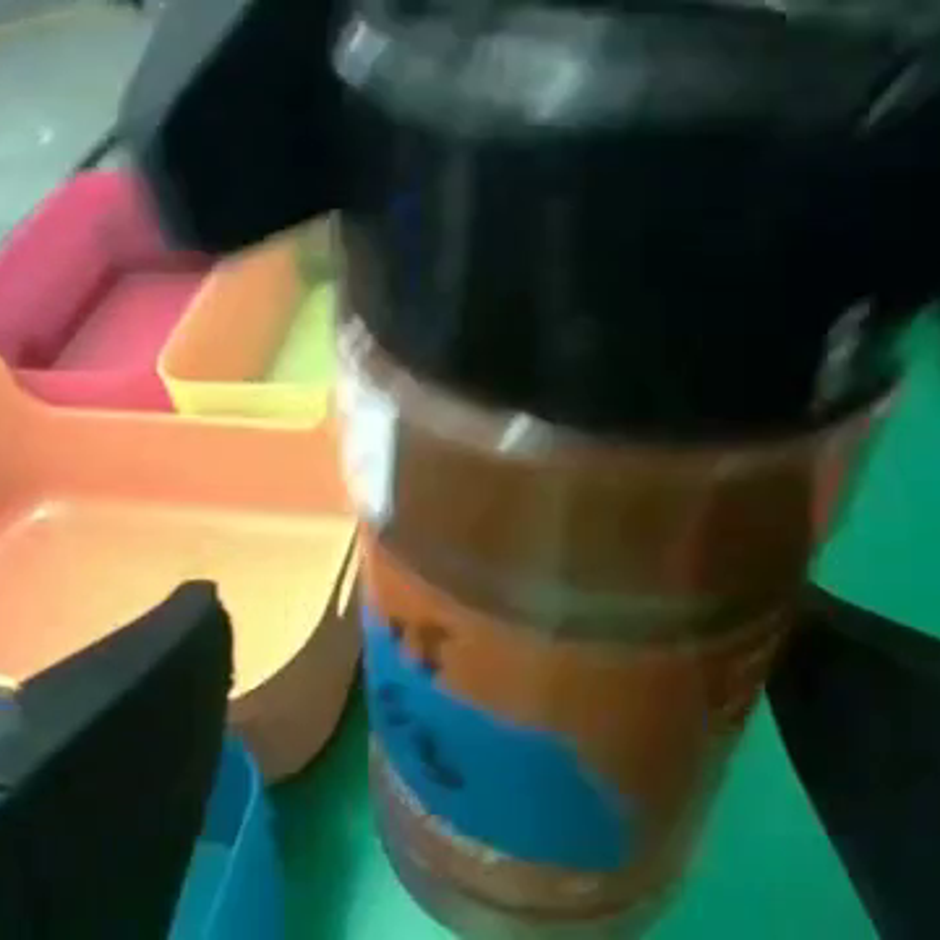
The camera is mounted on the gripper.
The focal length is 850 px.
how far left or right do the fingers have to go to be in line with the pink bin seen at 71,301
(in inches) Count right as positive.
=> -8.2
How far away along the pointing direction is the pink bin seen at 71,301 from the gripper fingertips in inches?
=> 15.1
